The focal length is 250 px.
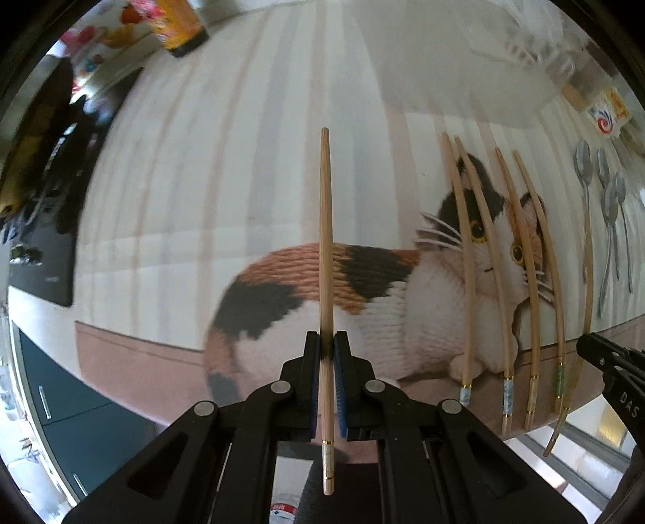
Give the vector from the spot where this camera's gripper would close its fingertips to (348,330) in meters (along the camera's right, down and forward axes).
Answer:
(0.015, 0.000, 0.019)

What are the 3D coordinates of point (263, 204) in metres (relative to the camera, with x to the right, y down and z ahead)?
(-0.042, -0.047, 0.163)

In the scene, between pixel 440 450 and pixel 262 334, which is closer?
pixel 440 450

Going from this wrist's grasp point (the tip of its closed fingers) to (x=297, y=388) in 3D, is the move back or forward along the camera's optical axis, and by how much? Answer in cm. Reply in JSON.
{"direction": "back", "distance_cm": 5.6}

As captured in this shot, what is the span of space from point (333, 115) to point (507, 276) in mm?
178

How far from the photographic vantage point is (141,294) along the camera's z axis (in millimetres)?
169

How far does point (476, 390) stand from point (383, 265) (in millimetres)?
112

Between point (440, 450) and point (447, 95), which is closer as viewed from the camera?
point (440, 450)

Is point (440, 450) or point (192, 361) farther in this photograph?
point (192, 361)

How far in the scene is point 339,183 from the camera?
0.159m

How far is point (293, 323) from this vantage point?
15.3 centimetres

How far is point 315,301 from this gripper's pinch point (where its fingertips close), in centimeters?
2.9

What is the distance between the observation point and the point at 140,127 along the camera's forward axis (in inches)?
7.58

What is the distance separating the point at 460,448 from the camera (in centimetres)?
4.5

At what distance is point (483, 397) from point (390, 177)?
17.1 cm

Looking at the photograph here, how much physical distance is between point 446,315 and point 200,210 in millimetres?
191

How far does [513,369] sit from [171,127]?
0.372m

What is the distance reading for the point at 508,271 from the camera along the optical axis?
0.141m

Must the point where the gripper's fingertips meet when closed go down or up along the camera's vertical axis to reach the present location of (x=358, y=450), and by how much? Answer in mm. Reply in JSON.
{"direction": "down", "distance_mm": 89}

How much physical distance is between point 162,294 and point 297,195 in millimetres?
131

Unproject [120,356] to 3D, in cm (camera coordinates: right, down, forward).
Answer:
(-19.6, 8.0, 16.7)

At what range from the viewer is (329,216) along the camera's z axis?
0.425ft

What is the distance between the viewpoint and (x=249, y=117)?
0.174 metres

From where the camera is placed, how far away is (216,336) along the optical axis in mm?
158

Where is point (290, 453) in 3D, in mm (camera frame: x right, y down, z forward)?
(-25, 132, 145)
